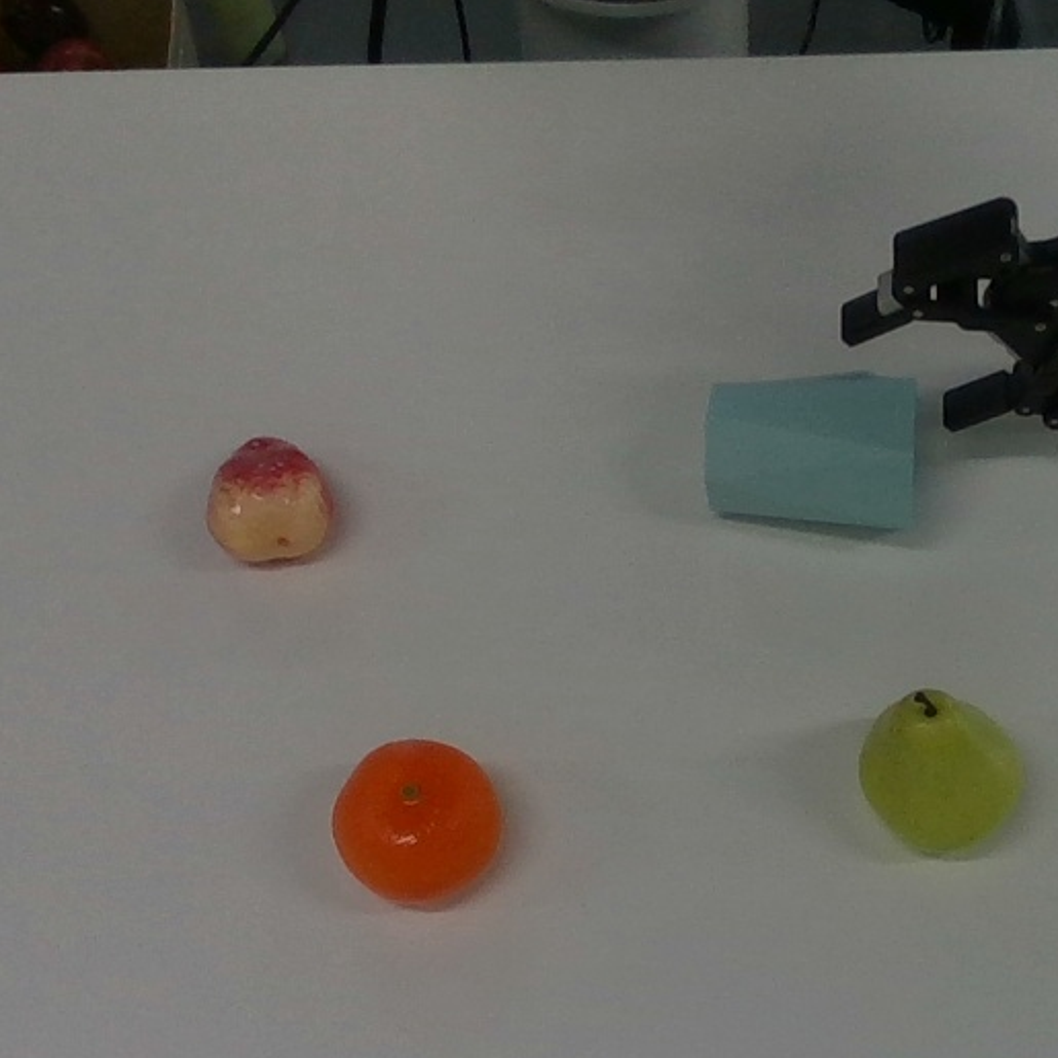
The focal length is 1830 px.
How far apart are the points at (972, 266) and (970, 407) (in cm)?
12.4
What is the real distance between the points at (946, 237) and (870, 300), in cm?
5.4
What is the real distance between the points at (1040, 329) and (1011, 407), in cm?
8.0
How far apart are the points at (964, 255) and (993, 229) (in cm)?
1.7
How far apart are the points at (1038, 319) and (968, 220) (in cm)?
5.7
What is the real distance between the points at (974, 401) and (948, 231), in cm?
12.7
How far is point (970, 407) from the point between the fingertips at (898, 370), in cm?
4.6
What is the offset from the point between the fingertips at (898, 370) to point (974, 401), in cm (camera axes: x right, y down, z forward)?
4.0, 1.2, 2.1
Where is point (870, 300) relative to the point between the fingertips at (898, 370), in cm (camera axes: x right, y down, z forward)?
-1.7, -2.3, -5.2
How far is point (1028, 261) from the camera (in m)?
0.82
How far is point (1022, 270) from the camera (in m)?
0.83
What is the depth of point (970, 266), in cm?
81.8
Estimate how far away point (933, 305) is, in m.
0.84
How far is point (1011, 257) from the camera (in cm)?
81.2
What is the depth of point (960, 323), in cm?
84.9
